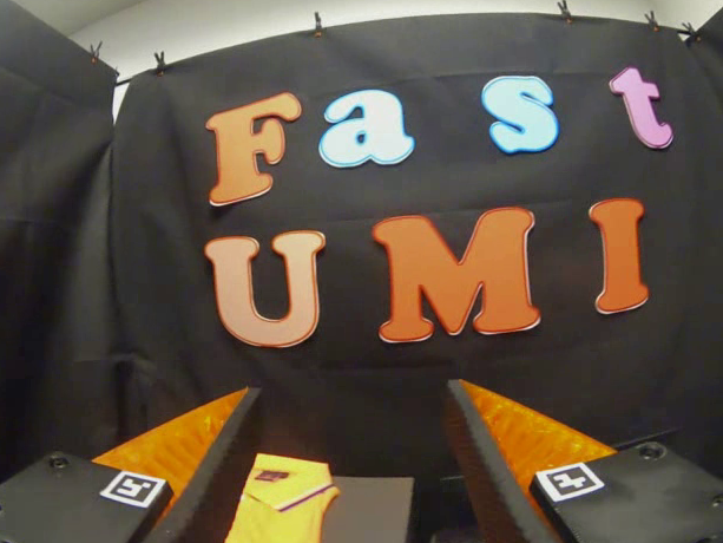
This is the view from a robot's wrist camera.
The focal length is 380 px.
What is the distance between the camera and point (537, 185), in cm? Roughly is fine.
Estimated at 83 cm.
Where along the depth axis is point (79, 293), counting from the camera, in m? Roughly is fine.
Roughly 0.74 m.
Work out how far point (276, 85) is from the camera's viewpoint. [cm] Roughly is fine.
The depth is 93 cm.
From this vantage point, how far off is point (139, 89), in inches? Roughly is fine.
It's 36 in away.
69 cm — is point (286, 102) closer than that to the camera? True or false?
false
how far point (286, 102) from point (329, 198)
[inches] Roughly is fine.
That's roughly 14 in.
